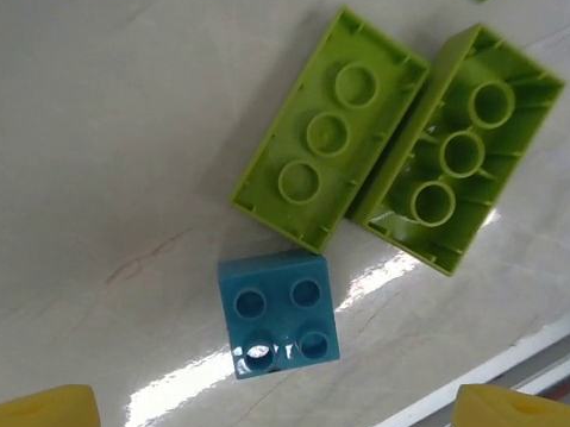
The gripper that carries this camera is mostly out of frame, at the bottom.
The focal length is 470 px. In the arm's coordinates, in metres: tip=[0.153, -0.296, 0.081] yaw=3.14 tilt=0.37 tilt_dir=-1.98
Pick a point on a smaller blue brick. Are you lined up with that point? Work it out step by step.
Smaller blue brick: at (276, 294)
Spot straight below the gripper: (252, 339)
Error right in the image ≈ 0.008 m
Error up in the image ≈ 0.013 m
Image right, in the arm's axes = (cos(yaw), sin(yaw)) = (cos(3.14), sin(3.14)) = (-1.000, 0.002)
Image up, in the arm's axes = (-sin(yaw), cos(yaw)) = (-0.002, -1.000)
Move = error right × image right + error up × image up = 0.008 × (-1.000, 0.002) + 0.013 × (-0.002, -1.000) = (-0.008, -0.013) m
New position = tip + move = (0.153, -0.296) + (-0.008, -0.013) = (0.145, -0.309) m
Distance to move = √((-0.008)² + (-0.013)²) = 0.015 m
Lined up (within 0.02 m)? 0.015 < 0.02, so yes
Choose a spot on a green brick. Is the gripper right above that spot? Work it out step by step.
Green brick: at (354, 92)
Spot straight below the gripper: (252, 339)
Error right in the image ≈ 0.032 m
Error up in the image ≈ 0.071 m
Image right, in the arm's axes = (cos(yaw), sin(yaw)) = (cos(3.14), sin(3.14)) = (-1.000, 0.002)
Image up, in the arm's axes = (-sin(yaw), cos(yaw)) = (-0.002, -1.000)
Move = error right × image right + error up × image up = 0.032 × (-1.000, 0.002) + 0.071 × (-0.002, -1.000) = (-0.032, -0.071) m
New position = tip + move = (0.153, -0.296) + (-0.032, -0.071) = (0.121, -0.367) m
Distance to move = √((-0.032)² + (-0.071)²) = 0.078 m
Lined up (within 0.02 m)? 0.078 ≥ 0.02, so no
